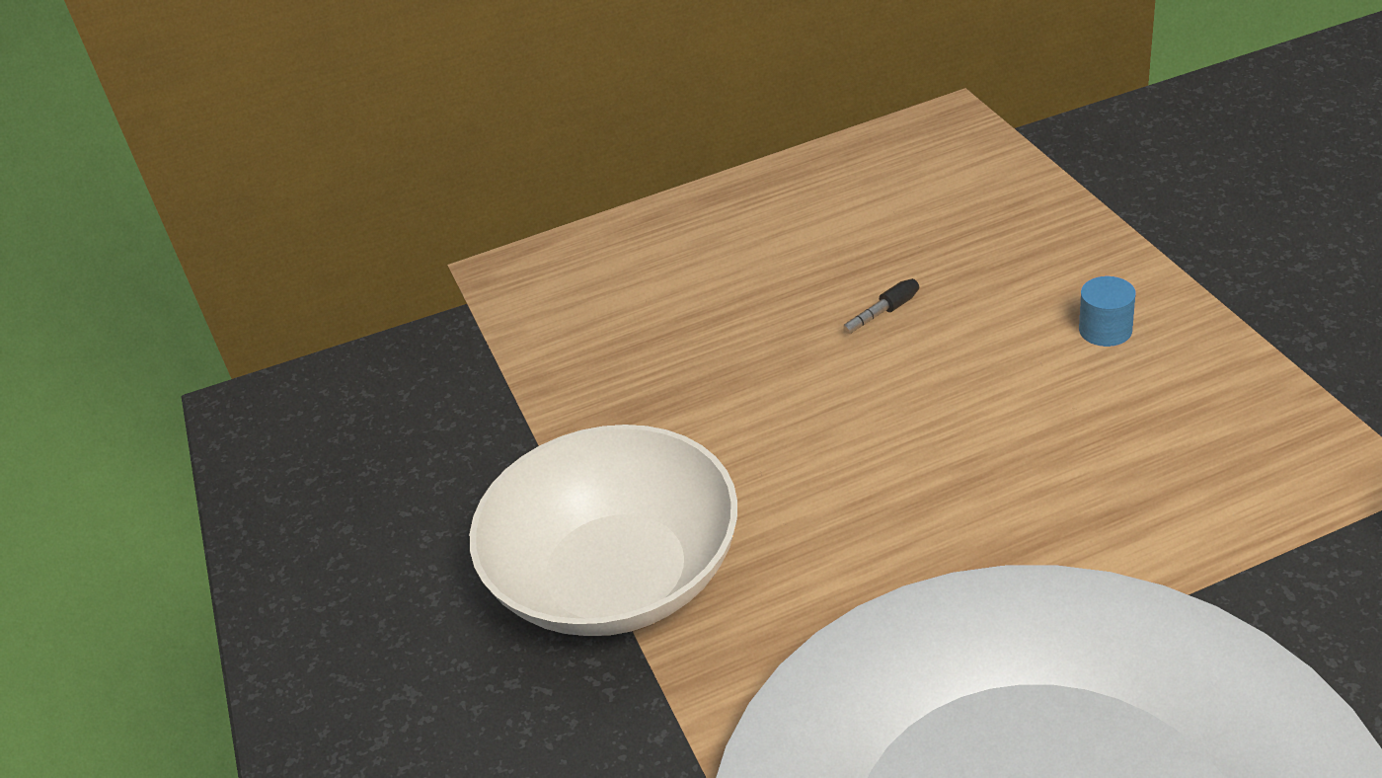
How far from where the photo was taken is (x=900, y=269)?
841mm

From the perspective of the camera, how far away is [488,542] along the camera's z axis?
0.69 m

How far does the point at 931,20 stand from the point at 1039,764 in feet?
2.60

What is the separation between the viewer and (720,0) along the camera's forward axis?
1.16m

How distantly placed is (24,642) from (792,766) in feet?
4.22

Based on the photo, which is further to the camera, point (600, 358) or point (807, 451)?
point (600, 358)

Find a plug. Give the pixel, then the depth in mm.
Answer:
(884,303), 807 mm

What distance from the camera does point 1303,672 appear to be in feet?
1.93

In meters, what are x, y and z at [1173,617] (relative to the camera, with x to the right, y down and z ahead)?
(0.200, 0.095, 0.619)

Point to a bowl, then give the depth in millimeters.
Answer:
(604, 529), 714 millimeters

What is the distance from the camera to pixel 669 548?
0.70 meters

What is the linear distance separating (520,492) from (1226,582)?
32.1 cm

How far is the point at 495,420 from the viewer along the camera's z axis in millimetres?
790

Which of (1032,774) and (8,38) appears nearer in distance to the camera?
(1032,774)

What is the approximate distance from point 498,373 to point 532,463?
119 millimetres

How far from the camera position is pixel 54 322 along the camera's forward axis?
206.5 centimetres

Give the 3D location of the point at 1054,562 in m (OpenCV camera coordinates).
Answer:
(0.163, 0.078, 0.668)

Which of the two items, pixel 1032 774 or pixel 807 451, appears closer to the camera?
pixel 1032 774

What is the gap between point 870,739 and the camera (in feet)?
1.98
